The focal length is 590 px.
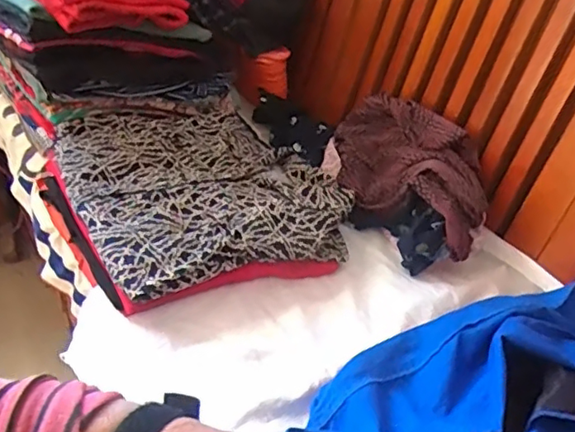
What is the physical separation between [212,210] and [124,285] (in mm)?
153

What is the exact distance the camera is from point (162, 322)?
25.07 inches

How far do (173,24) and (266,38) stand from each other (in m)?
0.303

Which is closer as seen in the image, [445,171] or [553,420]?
[553,420]

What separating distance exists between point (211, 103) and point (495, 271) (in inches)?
19.58

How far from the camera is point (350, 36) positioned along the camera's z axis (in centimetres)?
100.7

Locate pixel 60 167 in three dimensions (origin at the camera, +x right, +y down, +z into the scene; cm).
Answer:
(-29.0, -6.2, 75.5)

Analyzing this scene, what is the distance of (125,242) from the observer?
0.648m

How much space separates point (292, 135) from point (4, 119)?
1.497 feet

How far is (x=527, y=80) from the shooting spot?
75.8cm

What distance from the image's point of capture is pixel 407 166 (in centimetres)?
80.3

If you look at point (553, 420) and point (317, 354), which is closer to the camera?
point (553, 420)

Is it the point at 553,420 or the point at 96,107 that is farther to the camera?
the point at 96,107

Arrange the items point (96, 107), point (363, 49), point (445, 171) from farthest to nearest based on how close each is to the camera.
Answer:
point (363, 49)
point (96, 107)
point (445, 171)

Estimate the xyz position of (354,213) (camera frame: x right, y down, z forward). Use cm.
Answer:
(9.0, -0.3, 80.1)

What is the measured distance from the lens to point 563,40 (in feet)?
2.356

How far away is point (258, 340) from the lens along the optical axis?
25.01 inches

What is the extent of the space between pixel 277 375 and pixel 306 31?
694 mm

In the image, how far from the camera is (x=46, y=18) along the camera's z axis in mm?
744

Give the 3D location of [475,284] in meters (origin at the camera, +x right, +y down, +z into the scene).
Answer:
(0.235, 0.085, 0.739)

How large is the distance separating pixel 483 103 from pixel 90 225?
536mm

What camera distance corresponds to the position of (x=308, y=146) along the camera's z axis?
3.101 ft

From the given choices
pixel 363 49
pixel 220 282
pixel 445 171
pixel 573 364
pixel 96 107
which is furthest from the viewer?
pixel 363 49
